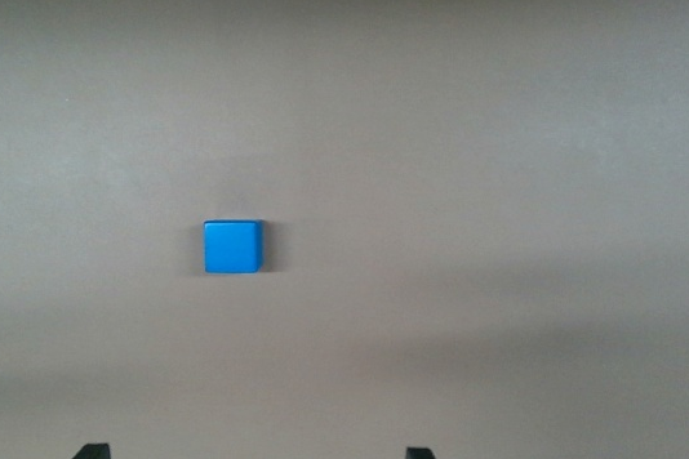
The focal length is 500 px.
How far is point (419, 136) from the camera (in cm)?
49.0
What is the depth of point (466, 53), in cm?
47.6
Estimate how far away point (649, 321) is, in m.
0.503
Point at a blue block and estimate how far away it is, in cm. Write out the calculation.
Pixel: (234, 243)
Edges: (205, 246), (262, 246)
Apparent size = 262 − 205 = 57 px
Actual size ≈ 5.3 cm
Distance from the camera = focal length × actual size ÷ apparent size = 500 × 5.3 ÷ 57 = 46.5 cm
